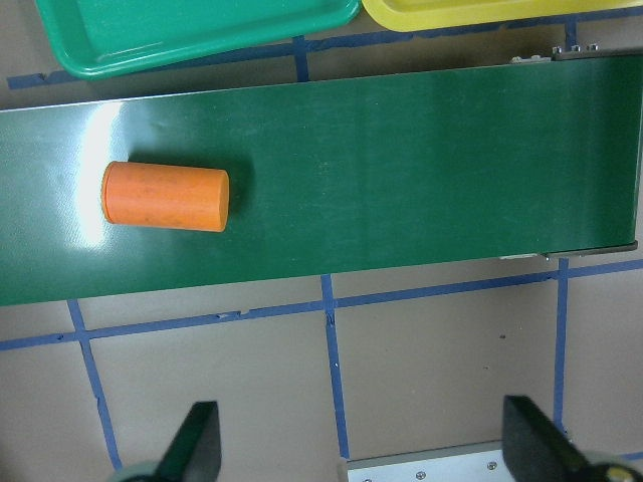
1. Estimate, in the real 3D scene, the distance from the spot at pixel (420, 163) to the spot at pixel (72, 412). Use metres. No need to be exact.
0.43m.
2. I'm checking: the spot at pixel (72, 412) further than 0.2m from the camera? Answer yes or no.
Yes.
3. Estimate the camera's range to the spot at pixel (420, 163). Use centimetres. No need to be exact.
36cm.
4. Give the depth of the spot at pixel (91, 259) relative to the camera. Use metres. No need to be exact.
0.37m.
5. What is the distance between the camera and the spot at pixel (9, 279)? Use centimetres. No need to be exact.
37cm.
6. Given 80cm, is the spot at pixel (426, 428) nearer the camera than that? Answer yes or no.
Yes.
